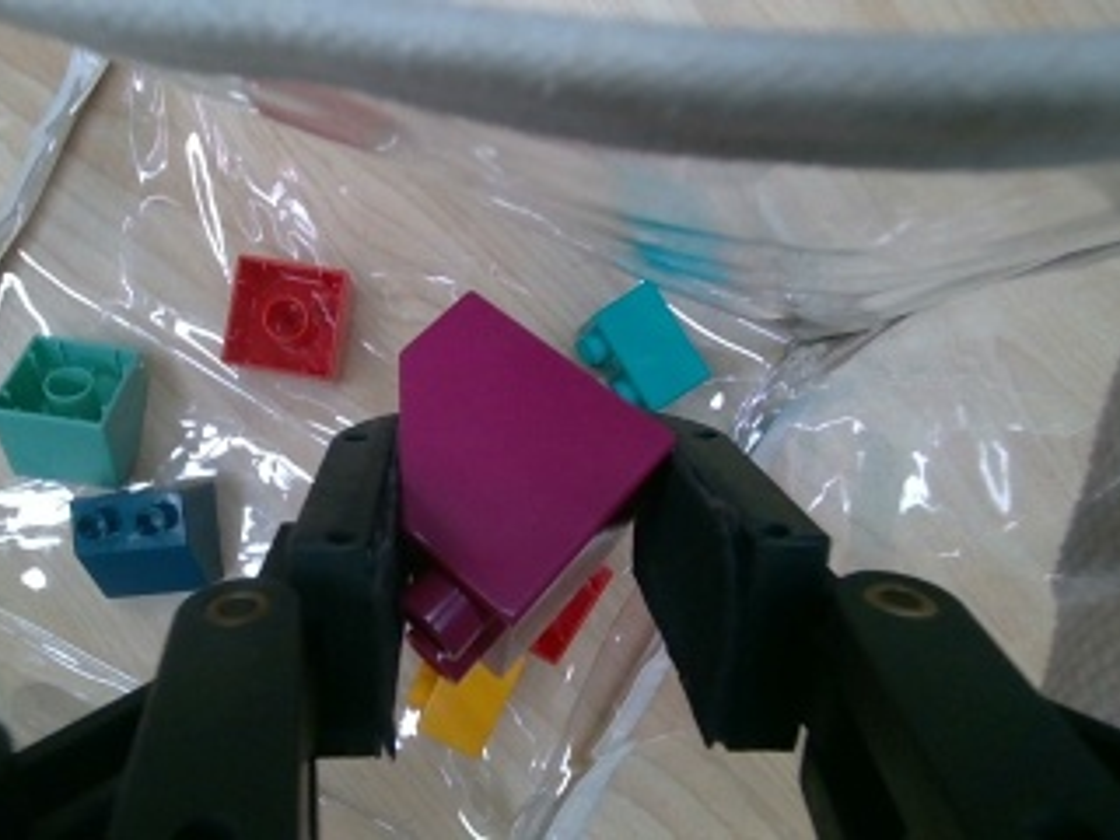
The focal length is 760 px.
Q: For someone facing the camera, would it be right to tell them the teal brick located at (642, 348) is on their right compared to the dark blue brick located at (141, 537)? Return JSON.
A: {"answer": "no"}
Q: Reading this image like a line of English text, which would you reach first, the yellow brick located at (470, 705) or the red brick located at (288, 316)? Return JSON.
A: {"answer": "the red brick"}
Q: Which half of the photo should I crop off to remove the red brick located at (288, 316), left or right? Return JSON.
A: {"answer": "left"}
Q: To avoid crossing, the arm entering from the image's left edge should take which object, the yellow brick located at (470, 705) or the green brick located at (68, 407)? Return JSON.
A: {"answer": "the green brick"}
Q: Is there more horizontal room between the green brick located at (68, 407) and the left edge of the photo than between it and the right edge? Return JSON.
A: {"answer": "no"}
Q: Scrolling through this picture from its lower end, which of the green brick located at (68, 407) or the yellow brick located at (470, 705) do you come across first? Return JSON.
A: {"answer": "the yellow brick"}
